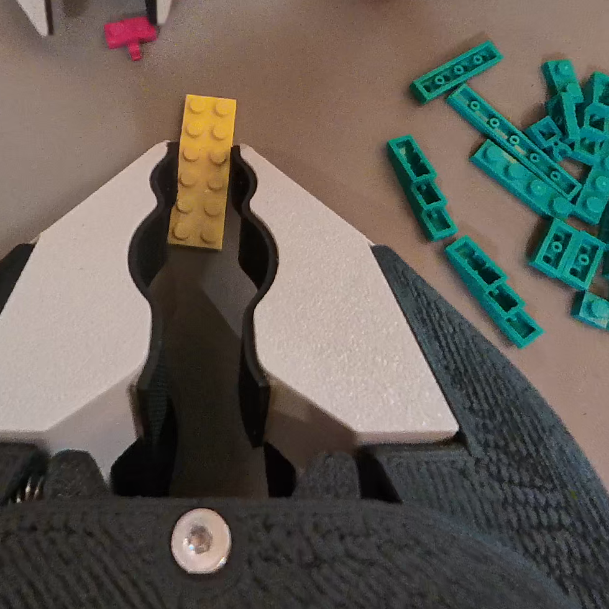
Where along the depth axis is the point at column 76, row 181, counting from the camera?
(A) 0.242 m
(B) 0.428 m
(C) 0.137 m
C
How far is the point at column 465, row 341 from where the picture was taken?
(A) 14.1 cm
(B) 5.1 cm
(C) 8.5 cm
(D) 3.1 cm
C
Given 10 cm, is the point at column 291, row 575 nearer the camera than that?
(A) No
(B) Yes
B
